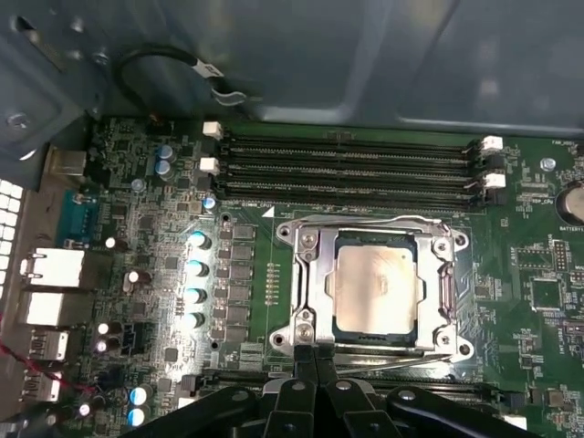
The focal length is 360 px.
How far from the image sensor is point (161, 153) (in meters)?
0.19

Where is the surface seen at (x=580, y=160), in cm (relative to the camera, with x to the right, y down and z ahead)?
(16.6, -3.6, 20.4)

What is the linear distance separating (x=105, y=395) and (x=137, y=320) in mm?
38

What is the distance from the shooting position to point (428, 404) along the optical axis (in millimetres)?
101

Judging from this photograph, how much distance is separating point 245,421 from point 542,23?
0.17 metres

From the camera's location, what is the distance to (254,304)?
0.610 ft

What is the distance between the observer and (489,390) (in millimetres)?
173

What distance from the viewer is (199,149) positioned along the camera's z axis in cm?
20.3

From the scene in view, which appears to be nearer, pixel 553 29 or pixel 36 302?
pixel 553 29

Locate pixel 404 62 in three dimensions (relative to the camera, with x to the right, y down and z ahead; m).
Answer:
(0.049, -0.068, 0.153)

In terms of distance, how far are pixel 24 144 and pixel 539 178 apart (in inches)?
10.05

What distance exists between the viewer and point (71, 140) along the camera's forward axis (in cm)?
18.6

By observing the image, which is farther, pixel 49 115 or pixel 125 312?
pixel 125 312

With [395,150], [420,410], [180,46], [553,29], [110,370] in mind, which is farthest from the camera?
[395,150]

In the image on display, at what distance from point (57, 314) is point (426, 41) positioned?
193 mm

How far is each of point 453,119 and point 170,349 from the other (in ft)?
0.63

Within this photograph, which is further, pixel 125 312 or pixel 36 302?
pixel 125 312

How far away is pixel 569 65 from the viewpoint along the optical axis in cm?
14.8

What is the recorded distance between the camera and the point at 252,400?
4.13 inches

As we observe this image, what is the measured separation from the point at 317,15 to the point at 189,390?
6.43 inches

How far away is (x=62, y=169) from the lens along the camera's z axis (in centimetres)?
17.4

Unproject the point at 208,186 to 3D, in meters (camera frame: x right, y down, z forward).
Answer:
(-0.040, -0.018, 0.179)

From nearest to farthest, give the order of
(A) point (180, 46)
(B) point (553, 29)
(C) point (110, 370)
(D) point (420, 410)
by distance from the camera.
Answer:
(D) point (420, 410) → (B) point (553, 29) → (A) point (180, 46) → (C) point (110, 370)
